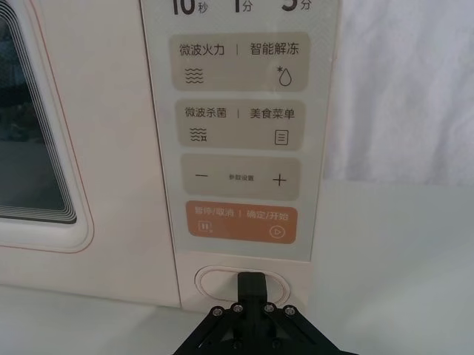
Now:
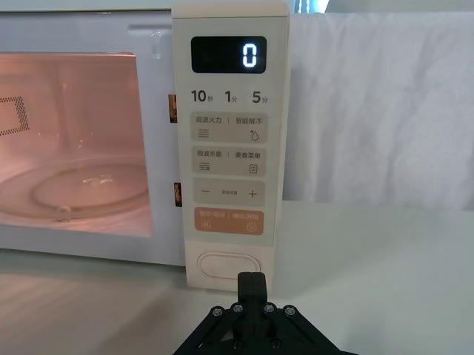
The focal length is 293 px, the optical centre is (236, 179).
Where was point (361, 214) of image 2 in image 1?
[412, 197]
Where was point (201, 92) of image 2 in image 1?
out of view
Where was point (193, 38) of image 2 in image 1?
out of view
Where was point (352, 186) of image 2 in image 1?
[392, 159]
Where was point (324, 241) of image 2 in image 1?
[369, 235]
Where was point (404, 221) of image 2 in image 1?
[472, 206]
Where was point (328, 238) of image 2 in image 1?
[373, 231]
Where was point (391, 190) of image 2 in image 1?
[442, 165]
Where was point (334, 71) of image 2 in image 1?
[377, 9]
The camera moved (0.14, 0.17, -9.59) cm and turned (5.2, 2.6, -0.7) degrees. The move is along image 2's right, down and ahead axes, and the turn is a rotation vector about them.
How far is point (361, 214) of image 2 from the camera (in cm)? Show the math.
Match in image 1: (412, 197)
Lens distortion: small
Corrected for the turn = (412, 197) rotated by (-5.2, -2.6, 0.7) degrees = (396, 225)
Parallax in x = 396 - 361 = 35 px
Pixels from centre = 396 - 236 = 160 px
Depth = (focal length * move right - pixels from centre * move ahead) / parallax = (293 * 0.14 - 160 * (-9.59)) / 35 = (41.02 - (-1534.4)) / 35 = 1575.42 / 35 = 45.0 cm
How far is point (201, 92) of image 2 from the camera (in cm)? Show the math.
Match in image 1: out of view, so can't triangulate
Depth: about 21.6 cm
